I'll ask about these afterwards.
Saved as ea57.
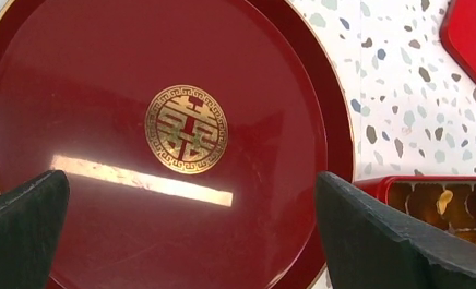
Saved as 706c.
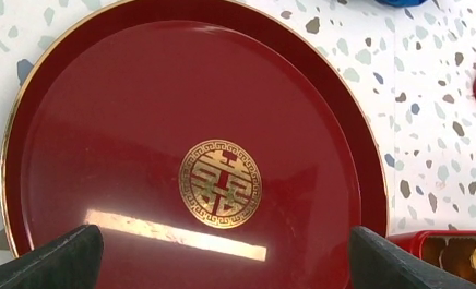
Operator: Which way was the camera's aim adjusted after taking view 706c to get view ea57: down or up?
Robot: down
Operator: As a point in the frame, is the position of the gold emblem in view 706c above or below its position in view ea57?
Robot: below
